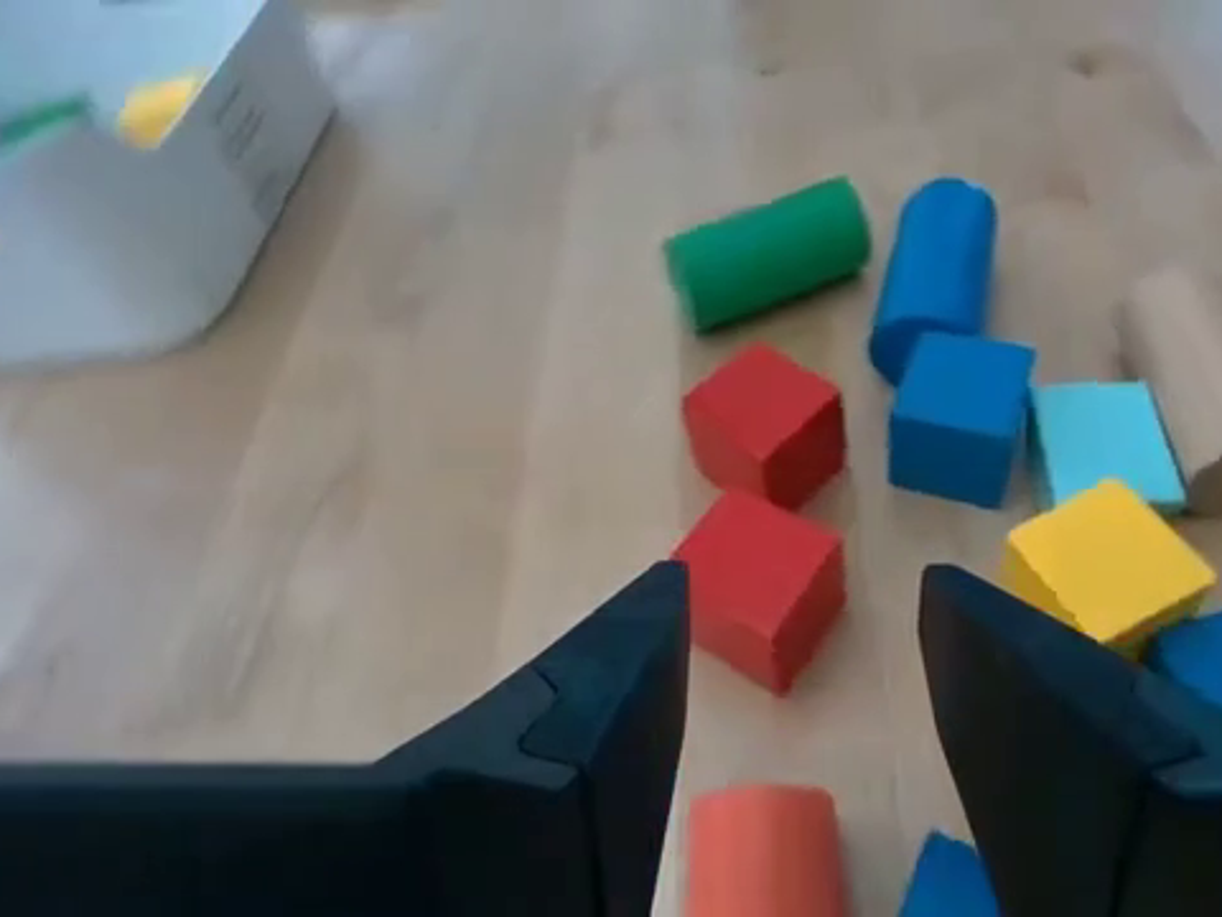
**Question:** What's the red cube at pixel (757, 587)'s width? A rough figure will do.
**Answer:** 0.04 meters

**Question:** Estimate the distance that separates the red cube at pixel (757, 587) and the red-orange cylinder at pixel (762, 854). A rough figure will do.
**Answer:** 0.05 meters

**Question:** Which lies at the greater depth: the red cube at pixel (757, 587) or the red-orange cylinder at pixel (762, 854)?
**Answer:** The red cube

